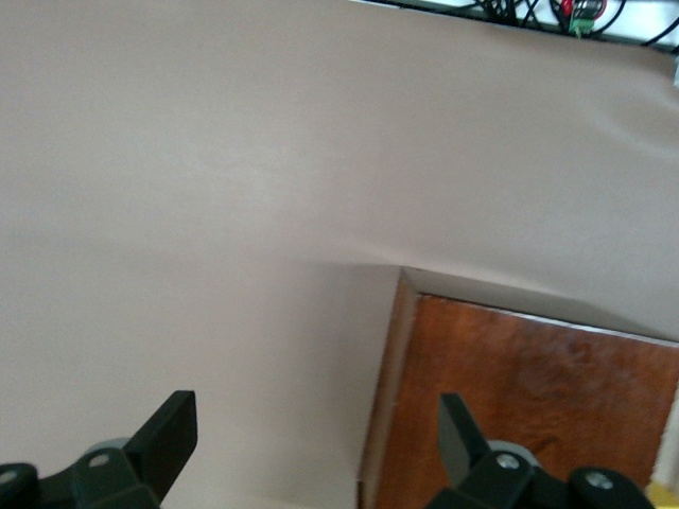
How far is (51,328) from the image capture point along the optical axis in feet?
2.130

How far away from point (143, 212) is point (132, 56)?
22.8 centimetres

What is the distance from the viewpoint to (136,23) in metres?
0.594

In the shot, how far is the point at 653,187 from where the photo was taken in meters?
0.567

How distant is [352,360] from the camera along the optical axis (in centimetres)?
62.0

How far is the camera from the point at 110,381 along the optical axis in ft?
2.137

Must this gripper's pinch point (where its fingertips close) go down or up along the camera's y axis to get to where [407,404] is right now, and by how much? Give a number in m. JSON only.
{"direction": "down", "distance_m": 0.080}

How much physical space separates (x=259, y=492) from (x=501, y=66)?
2.417 feet

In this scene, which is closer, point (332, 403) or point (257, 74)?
point (257, 74)

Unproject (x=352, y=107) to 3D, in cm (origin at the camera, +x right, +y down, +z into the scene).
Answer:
(1.4, -21.6, 58.4)

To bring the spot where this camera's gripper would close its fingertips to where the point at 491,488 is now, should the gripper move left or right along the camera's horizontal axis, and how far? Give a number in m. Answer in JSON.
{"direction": "right", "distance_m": 0.045}

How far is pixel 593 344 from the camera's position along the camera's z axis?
384 mm

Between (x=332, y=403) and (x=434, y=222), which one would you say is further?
(x=332, y=403)

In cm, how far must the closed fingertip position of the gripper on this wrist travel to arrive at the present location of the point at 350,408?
49.3

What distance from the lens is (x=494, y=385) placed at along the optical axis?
0.394 metres

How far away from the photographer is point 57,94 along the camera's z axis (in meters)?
0.612

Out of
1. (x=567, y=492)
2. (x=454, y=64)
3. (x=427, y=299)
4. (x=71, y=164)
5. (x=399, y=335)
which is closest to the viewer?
(x=567, y=492)

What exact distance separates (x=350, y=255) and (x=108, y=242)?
1.225ft

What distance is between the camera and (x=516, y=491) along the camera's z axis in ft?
0.307

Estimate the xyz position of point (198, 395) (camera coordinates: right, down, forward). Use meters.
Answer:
(-0.226, 0.214, 0.643)

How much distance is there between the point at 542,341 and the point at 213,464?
53.9cm

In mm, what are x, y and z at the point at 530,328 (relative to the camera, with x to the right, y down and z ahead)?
(177, 65, 386)

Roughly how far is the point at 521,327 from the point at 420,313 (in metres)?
0.095

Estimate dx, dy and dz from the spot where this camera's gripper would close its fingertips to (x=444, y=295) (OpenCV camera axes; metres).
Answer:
(0.107, -0.027, 0.230)

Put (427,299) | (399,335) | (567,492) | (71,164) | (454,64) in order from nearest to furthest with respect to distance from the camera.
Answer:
1. (567,492)
2. (427,299)
3. (399,335)
4. (454,64)
5. (71,164)

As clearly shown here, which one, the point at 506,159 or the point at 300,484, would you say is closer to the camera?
the point at 506,159

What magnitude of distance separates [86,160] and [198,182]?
17.9cm
